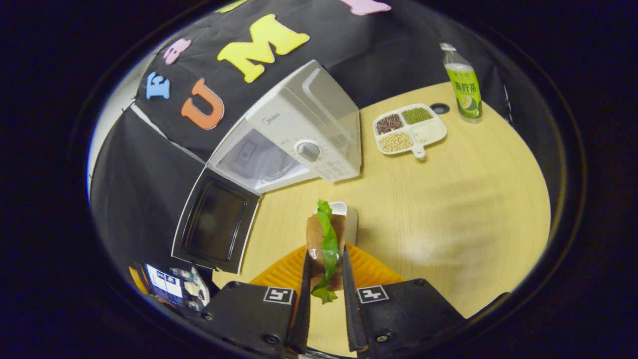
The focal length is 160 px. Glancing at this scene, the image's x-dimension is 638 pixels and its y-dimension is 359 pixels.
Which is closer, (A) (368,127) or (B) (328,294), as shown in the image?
(B) (328,294)

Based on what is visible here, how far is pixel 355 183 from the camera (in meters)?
0.336

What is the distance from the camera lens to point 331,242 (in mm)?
119

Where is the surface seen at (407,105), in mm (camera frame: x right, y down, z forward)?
(234, -234, 337)

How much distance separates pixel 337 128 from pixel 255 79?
54.1 centimetres

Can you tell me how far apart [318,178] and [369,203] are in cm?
17.4

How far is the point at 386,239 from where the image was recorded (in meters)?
0.228

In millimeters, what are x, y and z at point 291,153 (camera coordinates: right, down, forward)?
(-51, -59, 276)

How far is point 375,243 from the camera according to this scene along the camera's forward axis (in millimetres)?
236

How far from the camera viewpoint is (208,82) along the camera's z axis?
0.461 meters

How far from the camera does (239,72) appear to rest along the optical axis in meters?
0.468

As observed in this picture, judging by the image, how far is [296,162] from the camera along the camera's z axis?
17.72 inches

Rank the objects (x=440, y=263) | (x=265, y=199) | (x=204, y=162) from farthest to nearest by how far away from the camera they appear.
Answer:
(x=204, y=162), (x=265, y=199), (x=440, y=263)

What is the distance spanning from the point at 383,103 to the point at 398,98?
59 mm

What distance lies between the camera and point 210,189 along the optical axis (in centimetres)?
44.6

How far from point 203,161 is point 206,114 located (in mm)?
347

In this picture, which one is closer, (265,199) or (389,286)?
(389,286)

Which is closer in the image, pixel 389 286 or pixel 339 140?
pixel 389 286

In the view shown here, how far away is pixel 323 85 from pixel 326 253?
1.214ft

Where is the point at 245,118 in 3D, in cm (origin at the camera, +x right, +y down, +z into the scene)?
(-12.6, -12.2, 22.7)

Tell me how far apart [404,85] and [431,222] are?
57.8 cm

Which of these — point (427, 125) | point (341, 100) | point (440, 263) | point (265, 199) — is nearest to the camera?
point (440, 263)

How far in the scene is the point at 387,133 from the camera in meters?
0.335
